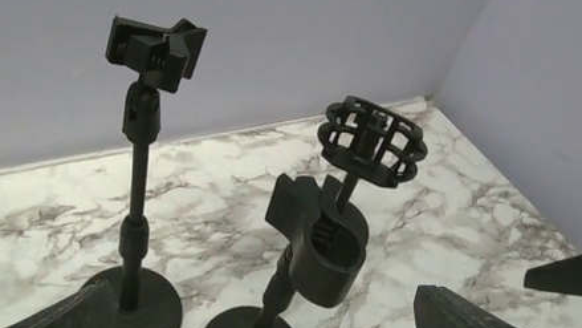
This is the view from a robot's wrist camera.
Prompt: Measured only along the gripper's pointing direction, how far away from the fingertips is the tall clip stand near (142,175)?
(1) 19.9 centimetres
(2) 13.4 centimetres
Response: (1)

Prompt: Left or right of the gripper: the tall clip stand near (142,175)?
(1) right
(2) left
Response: (2)

